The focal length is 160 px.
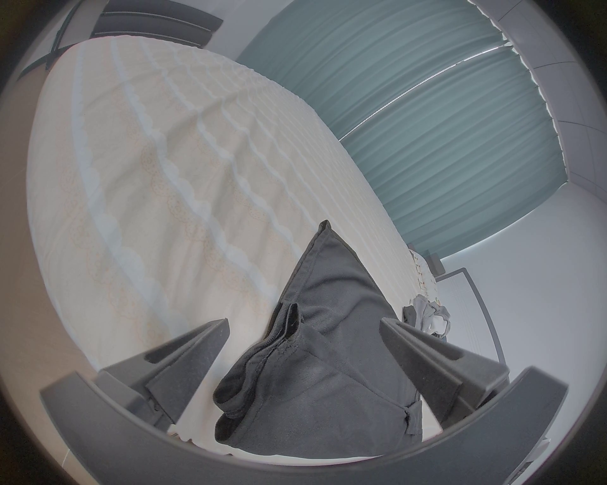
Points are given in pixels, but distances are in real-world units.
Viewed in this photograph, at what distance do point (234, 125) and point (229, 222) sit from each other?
18.9 centimetres

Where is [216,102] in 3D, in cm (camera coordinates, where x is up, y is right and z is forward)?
(24.1, -14.6, 20.7)

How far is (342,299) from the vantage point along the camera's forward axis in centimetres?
22.7

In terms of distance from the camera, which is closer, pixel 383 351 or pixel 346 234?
pixel 383 351

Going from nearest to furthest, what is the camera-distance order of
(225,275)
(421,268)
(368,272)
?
(225,275) < (368,272) < (421,268)

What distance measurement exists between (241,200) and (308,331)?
156 mm

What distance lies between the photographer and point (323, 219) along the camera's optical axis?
314 mm

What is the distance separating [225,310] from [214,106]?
29.8 cm

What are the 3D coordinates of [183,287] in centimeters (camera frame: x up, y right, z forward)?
(-3.2, -8.4, 9.9)

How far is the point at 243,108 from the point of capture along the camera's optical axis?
273 mm

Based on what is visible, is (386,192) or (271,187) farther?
(386,192)

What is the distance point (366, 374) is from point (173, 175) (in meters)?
0.349

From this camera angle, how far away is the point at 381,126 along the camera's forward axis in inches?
47.13

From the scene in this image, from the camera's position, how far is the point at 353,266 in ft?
0.979

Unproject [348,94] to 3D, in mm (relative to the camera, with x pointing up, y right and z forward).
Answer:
(1348, 423, 1140)

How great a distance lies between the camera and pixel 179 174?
5.13 inches

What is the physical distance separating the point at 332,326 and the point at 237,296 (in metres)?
0.122

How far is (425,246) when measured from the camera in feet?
5.294

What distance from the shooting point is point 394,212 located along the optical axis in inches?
61.15

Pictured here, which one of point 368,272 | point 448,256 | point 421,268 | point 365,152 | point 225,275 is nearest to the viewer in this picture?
point 225,275

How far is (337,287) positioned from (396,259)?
2.077 ft

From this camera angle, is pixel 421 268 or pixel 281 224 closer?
pixel 281 224

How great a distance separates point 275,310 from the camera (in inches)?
5.80
